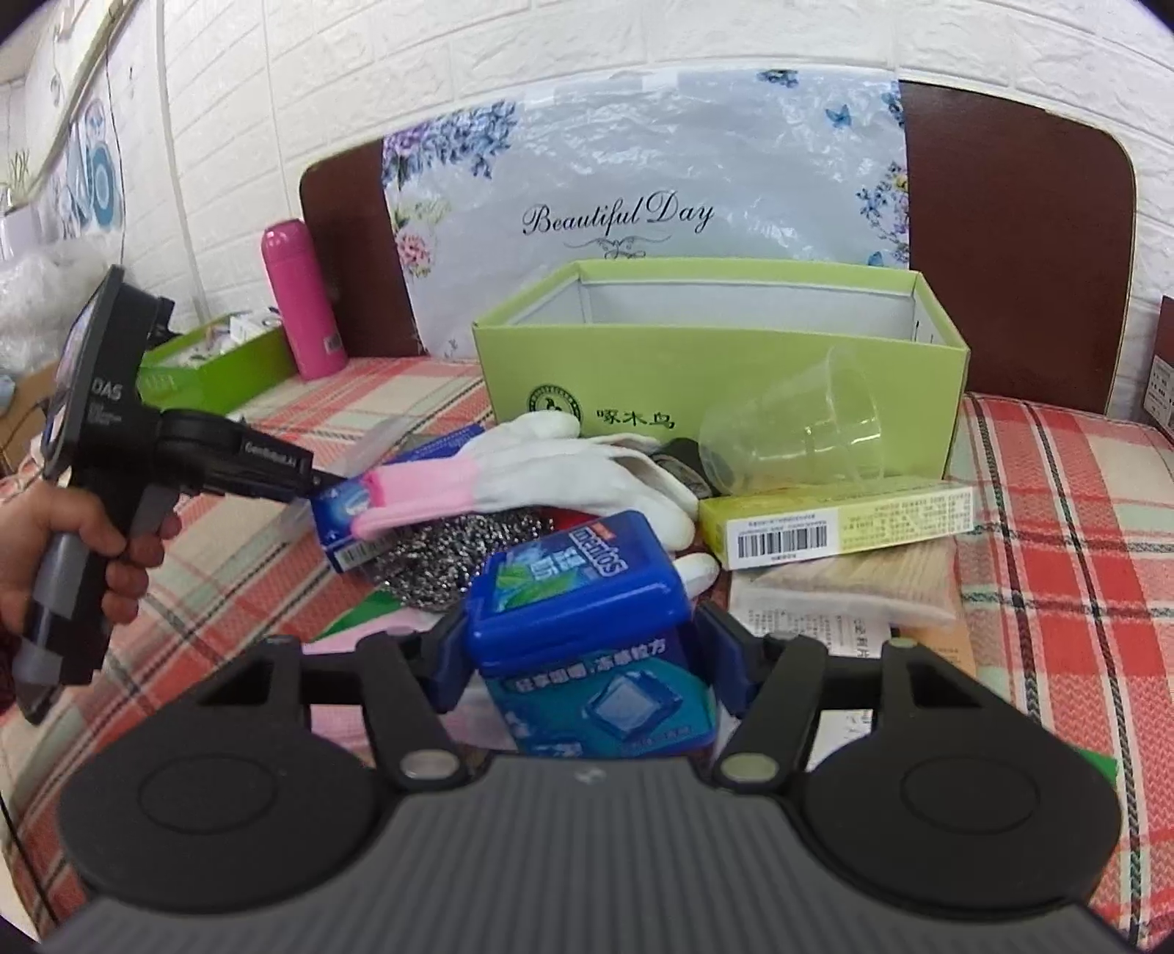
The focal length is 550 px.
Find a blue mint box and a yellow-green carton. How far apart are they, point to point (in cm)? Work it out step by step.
Blue mint box: pixel (580, 588), depth ≈ 11.7 cm
Yellow-green carton: pixel (844, 518), depth ≈ 20.3 cm
Gap in the image plane ≈ 10.5 cm
Depth gap = 20.3 − 11.7 = 8.6 cm
Straight-line distance = √(gap in the image plane² + depth gap²) = √(10.5² + 8.6²) = 13.6 cm
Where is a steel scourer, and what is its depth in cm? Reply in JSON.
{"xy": [456, 551], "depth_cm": 20.9}
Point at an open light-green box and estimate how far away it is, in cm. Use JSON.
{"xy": [734, 368], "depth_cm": 27.4}
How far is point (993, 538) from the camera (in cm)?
22.7
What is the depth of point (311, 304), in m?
0.554
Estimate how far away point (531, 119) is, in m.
0.395
